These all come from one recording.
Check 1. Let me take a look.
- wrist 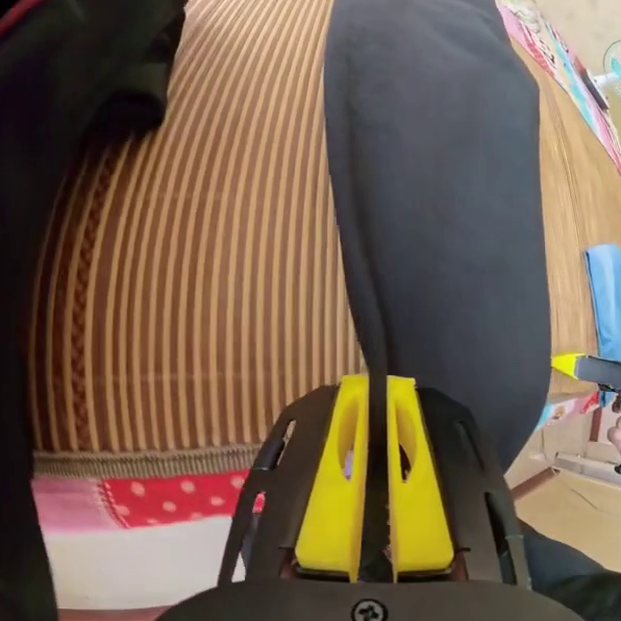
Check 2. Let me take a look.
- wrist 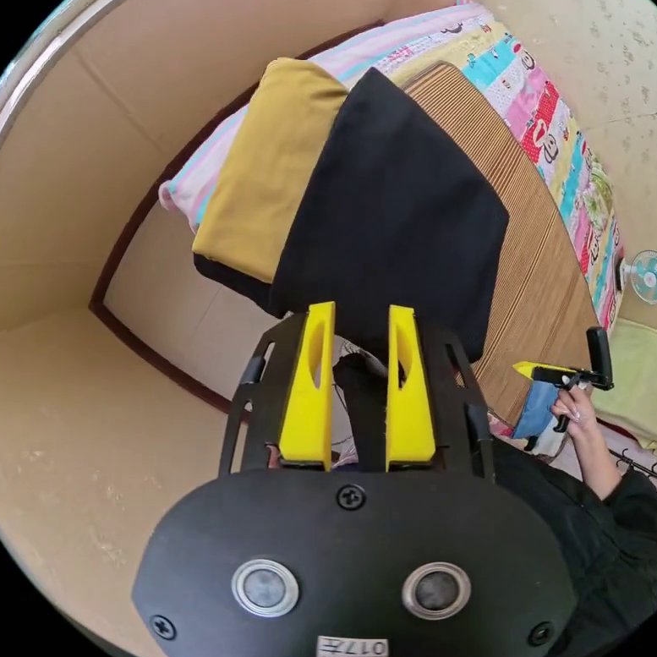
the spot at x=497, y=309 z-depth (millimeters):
547
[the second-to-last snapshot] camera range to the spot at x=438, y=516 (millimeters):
55
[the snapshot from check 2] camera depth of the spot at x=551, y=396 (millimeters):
696
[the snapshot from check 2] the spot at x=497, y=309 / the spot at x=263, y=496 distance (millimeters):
697
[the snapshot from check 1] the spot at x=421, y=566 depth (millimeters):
44
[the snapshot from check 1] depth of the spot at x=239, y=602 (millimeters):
39
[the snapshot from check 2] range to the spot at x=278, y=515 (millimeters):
47
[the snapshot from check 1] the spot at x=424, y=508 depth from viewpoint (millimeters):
58
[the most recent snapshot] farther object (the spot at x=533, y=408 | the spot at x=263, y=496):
spot at x=533, y=408
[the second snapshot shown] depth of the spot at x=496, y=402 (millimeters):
648
